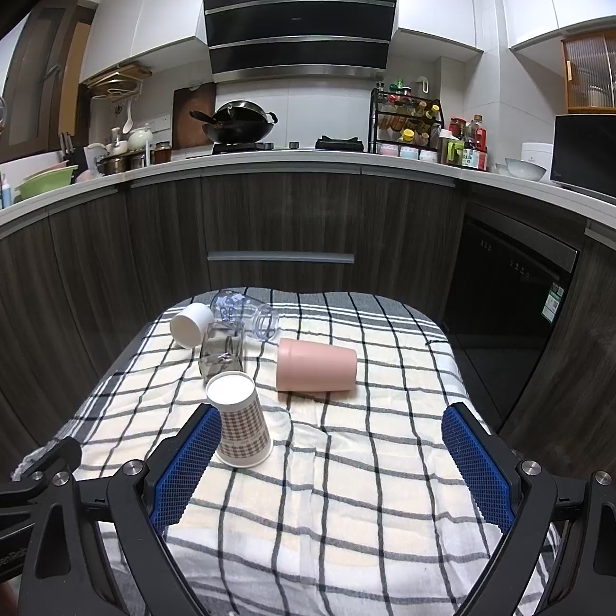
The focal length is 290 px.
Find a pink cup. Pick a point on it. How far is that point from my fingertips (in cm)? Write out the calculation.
Where the fingertips would meet: at (333, 406), depth ≈ 12.9 cm
Pink cup: at (307, 366), depth ≈ 37.3 cm
Forward = object depth − fingertip depth = 37.3 − 12.9 = 24.4 cm
Right of the fingertips ≈ -3.2 cm
Down from the fingertips ≈ 1.7 cm
Straight-line distance = √(forward² + right² + down²) = √(24.4² + (-3.2)² + 1.7²) = 24.7 cm
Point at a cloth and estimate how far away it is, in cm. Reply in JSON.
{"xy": [359, 514], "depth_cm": 25.0}
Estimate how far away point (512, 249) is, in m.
0.668
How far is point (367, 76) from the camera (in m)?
1.072
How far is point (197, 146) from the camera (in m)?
1.276
